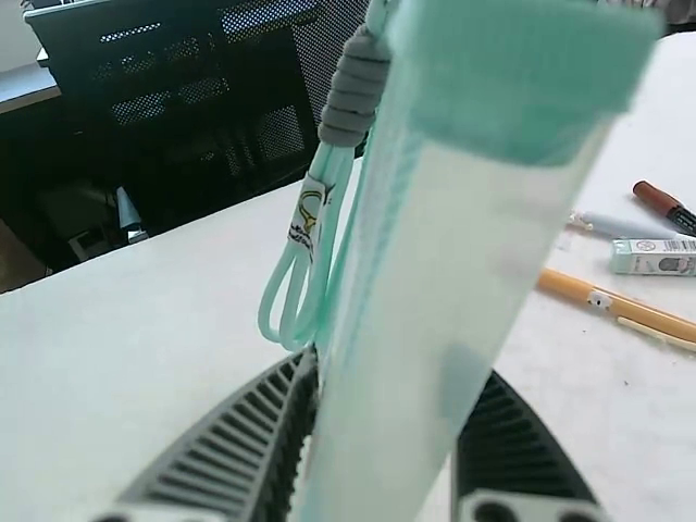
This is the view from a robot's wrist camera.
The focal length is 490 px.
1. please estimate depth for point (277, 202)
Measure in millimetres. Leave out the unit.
444
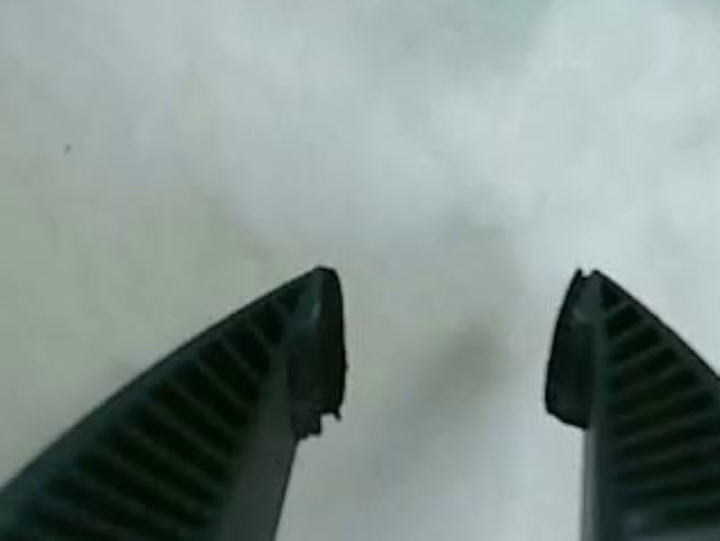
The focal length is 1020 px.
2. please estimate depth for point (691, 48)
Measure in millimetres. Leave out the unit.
141
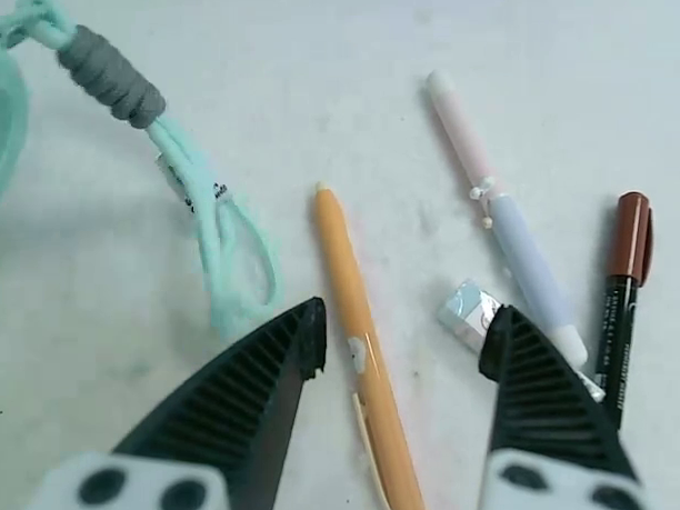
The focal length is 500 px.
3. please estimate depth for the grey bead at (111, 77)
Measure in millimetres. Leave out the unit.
143
